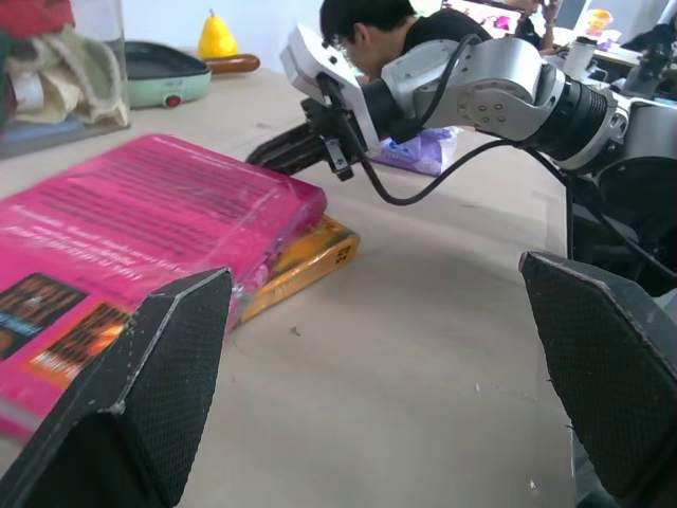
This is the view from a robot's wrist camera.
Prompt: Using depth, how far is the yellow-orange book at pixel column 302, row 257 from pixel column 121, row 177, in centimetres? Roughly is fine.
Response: That's roughly 13 centimetres.

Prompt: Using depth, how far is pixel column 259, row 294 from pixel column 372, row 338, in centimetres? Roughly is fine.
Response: That's roughly 8 centimetres.

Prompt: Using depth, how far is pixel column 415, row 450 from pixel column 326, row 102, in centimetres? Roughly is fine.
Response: That's roughly 22 centimetres.

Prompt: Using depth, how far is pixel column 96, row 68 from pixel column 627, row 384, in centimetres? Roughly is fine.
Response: That's roughly 52 centimetres.

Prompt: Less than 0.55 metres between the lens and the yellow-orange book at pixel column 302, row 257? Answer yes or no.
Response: Yes

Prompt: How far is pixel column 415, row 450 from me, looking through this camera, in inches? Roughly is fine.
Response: It's roughly 8 inches from the lens.

